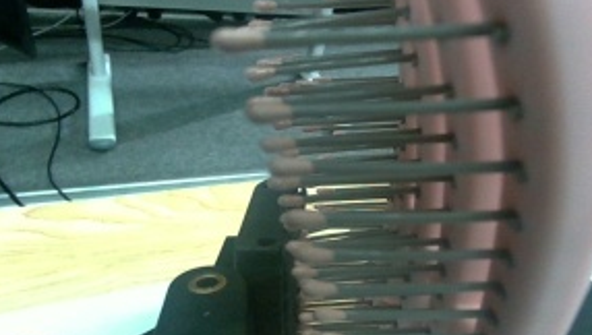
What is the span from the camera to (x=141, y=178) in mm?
1207

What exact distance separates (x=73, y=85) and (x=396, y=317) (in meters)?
1.61

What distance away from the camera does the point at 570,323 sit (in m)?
0.06

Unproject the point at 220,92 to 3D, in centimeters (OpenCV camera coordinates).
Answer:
(-26.0, -25.9, 159.8)

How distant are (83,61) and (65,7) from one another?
28.8 centimetres

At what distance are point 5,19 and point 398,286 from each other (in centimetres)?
154.9

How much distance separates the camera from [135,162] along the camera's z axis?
125.4cm

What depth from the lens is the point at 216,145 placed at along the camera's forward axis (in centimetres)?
136.6

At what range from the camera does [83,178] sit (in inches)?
46.11

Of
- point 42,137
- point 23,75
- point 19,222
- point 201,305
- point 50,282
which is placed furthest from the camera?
point 23,75

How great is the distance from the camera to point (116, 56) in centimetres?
165.3

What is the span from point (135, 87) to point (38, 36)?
0.46 metres

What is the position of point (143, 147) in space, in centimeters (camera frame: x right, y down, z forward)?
(-43.0, -5.4, 130.4)

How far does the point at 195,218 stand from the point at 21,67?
1475mm

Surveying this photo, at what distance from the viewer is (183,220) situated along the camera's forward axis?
31.8cm

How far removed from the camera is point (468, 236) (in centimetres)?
5.6

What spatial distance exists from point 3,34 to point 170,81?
1.584 ft

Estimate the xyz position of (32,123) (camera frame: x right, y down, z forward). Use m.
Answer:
(-0.739, -0.123, 1.303)

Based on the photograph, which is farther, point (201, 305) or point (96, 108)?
point (96, 108)

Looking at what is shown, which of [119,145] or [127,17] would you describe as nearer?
[119,145]

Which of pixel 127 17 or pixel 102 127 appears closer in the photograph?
pixel 102 127

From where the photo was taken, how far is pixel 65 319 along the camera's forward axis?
227mm

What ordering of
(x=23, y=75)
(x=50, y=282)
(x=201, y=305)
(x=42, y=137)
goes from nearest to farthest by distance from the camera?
(x=201, y=305) → (x=50, y=282) → (x=42, y=137) → (x=23, y=75)
